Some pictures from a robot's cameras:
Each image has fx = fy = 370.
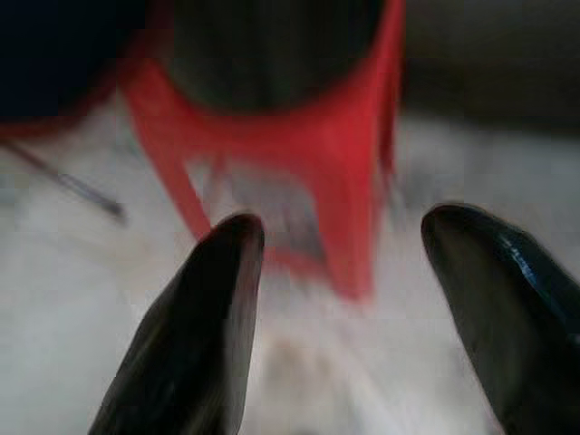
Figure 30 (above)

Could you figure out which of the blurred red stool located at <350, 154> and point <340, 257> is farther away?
Point <340, 257>
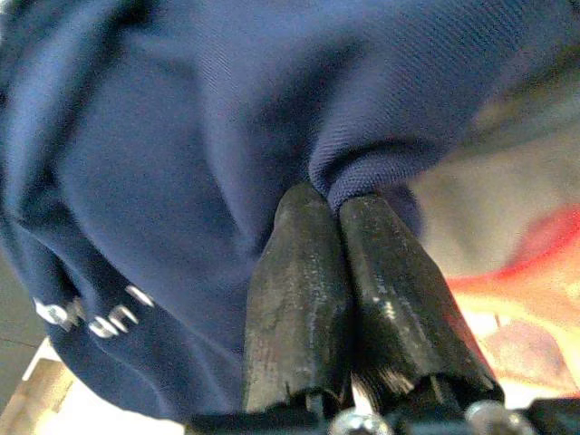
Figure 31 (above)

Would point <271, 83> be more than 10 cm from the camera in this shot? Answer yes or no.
No
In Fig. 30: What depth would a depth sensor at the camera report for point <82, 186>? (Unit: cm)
About 89.6 cm
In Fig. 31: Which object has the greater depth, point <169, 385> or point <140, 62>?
Point <169, 385>
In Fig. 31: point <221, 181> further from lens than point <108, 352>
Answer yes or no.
No
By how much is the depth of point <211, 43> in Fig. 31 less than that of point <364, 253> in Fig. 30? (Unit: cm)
43.5 cm
